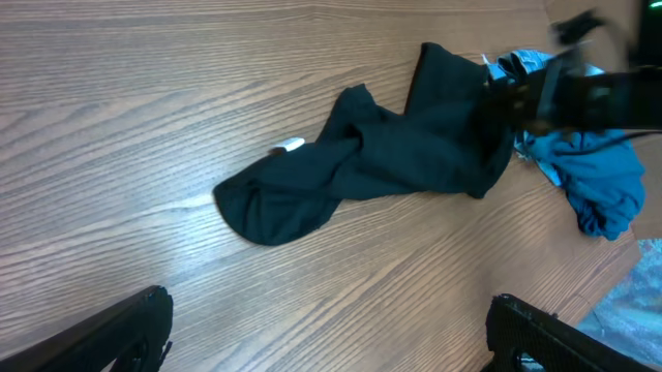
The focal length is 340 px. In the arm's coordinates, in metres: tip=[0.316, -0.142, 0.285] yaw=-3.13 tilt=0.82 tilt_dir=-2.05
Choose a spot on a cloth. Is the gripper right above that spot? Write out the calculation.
Cloth: pixel (380, 154)
Where the gripper would land: (201, 277)
Error right in the image ~ 0.200 m
Error up in the image ~ 0.158 m
Image right, in the arm's axes = (cos(yaw), sin(yaw)) = (cos(-3.13), sin(-3.13)) = (-1.000, -0.012)
Image up, in the arm's axes = (-sin(yaw), cos(yaw)) = (0.012, -1.000)
Move = error right * image right + error up * image up = 0.200 * (-1.000, -0.012) + 0.158 * (0.012, -1.000) = (-0.198, -0.160) m
Goal = tip + move = (0.316, -0.142) + (-0.198, -0.160) = (0.118, -0.302) m
Length of the move = sqrt((-0.198)**2 + (-0.160)**2) = 0.255 m
Lined up (within 0.02 m)? 0.255 >= 0.02, so no
